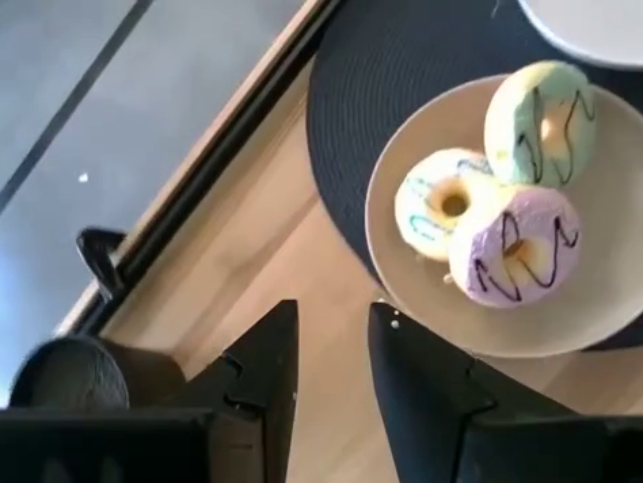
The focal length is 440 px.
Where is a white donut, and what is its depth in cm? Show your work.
Position in the image: (432, 196)
Edge pixels: (411, 246), (460, 148)
Apparent span = √((460 - 411)² + (246 - 148)²) = 110 px
Actual span ≈ 7.9 cm
Distance = focal length · actual span / apparent span = 440 · 7.9 / 110 = 31.6 cm
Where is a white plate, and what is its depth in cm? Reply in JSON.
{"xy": [626, 194], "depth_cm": 29.4}
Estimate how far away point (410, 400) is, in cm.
7.9
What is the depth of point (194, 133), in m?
1.464
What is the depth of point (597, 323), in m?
0.286
